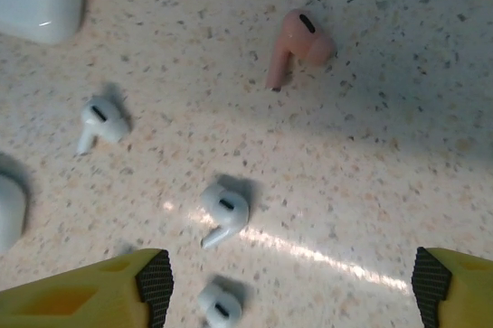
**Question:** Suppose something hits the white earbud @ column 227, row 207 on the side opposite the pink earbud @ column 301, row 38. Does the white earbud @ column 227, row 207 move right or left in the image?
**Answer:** right

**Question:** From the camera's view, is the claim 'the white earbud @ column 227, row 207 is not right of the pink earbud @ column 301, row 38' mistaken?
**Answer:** no

